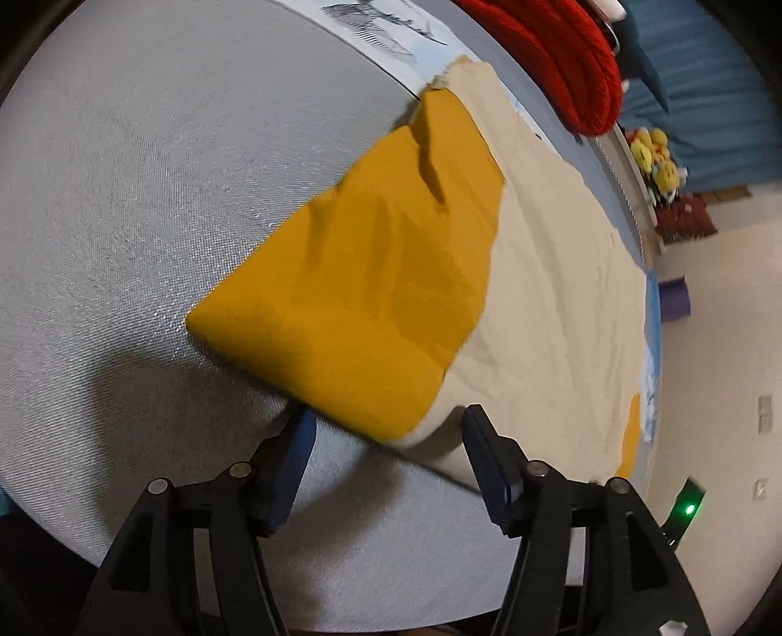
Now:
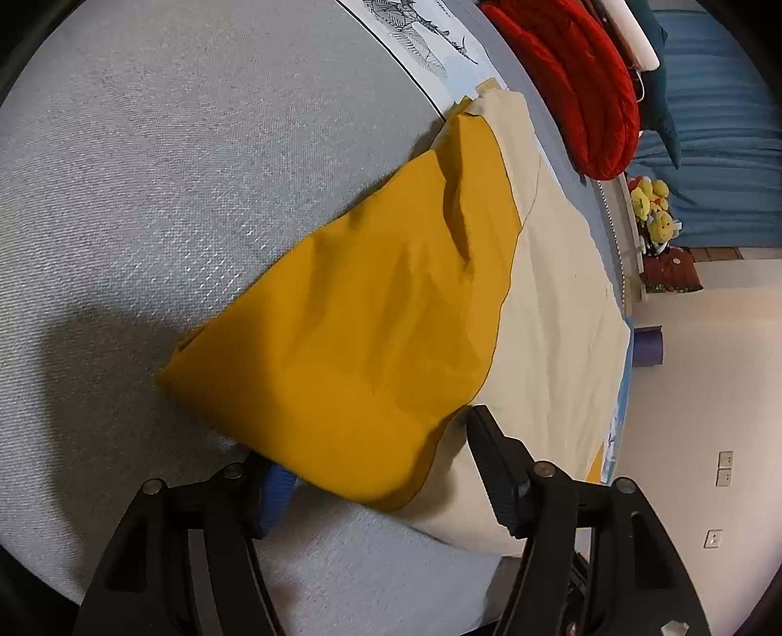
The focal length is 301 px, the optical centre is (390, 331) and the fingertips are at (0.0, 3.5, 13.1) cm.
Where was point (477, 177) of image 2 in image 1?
[447, 140]
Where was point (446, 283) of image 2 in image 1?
[430, 231]
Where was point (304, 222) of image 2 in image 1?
[303, 201]
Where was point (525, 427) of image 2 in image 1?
[540, 368]
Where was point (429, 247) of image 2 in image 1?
[409, 201]
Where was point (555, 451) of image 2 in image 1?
[581, 395]
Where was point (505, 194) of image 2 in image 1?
[481, 154]
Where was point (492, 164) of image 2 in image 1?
[463, 128]
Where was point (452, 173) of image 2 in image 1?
[424, 140]
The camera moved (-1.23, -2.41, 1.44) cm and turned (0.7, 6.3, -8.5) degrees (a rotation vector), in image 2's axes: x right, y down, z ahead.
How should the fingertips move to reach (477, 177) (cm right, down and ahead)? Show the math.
Same point in image 1: (447, 140)
Lens distortion: too large to triangulate
Depth by eye ≈ 14.5 cm
Right of the camera ≈ 4.8 cm
Down from the camera ≈ -8.4 cm
Offset = (right, down, depth) - fingertips = (4.8, -8.4, 14.5) - (0.0, 3.5, 13.1) = (4.8, -11.9, 1.4) cm
Between the fingers? no
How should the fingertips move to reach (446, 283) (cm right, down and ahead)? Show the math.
Same point in image 1: (430, 231)
Lens distortion: too large to triangulate
Depth by eye ≈ 12.3 cm
Right of the camera = (x - centre x) · depth / focal length = (446 - 390) · 12.3 / 301 = 2.3 cm
Down from the camera = (y - centre y) · depth / focal length = (283 - 331) · 12.3 / 301 = -2.0 cm
Offset = (right, down, depth) - fingertips = (2.3, -2.0, 12.3) - (0.0, 3.5, 13.1) = (2.3, -5.5, -0.8) cm
Between the fingers? no
